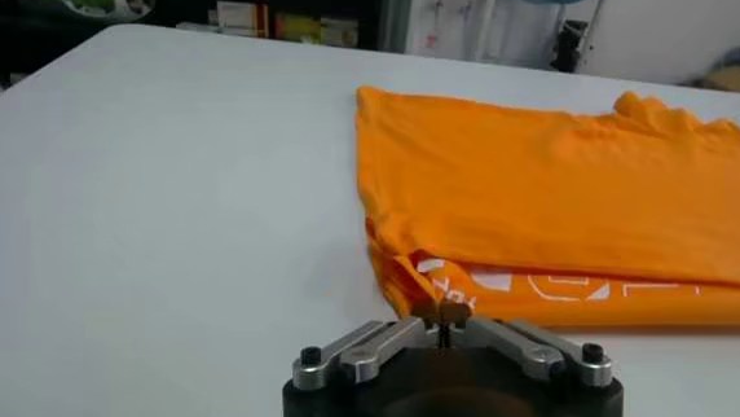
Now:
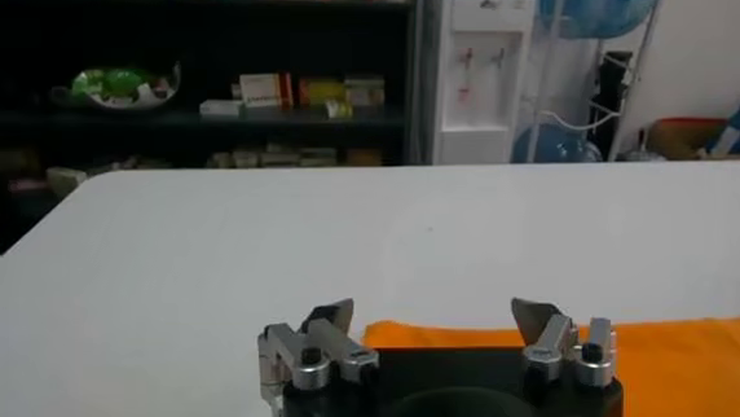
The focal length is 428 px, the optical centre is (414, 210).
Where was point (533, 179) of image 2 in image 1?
[472, 70]
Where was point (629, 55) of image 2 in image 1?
[584, 24]
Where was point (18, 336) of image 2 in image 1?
[88, 98]
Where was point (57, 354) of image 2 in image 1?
[119, 109]
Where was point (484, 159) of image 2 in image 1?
hidden
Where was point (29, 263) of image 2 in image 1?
[80, 65]
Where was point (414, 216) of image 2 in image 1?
[377, 77]
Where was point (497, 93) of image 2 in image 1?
[462, 44]
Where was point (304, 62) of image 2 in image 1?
out of view
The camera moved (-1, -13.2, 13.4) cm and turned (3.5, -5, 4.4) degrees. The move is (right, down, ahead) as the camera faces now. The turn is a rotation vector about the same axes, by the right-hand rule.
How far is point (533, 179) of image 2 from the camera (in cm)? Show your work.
Same point in image 1: (472, 70)
Lens distortion: small
With the camera's turn undone = (472, 70) rotated by (-3.5, 5, -4.4) degrees = (499, 91)
Shift in y = 91 - 179 = -88 px
Pixels from centre = 91 - 210 = -119 px
Depth = (focal length * move down - pixels from centre * move ahead) / shift = (428 * (-13.2) - (-119) * 13.4) / (-88) = (-5649.6 - (-1594.6)) / (-88) = -4055 / (-88) = 46.1 cm
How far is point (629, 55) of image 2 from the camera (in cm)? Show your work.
Same point in image 1: (584, 24)
Lens distortion: small
With the camera's turn undone = (584, 24) rotated by (-3.5, 5, -4.4) degrees = (610, 34)
Shift in y = 34 - 55 = -21 px
Pixels from centre = 34 - 210 = -176 px
Depth = (focal length * move down - pixels from centre * move ahead) / shift = (428 * (-13.2) - (-176) * 13.4) / (-21) = (-5649.6 - (-2358.4)) / (-21) = -3291.2 / (-21) = 156.7 cm
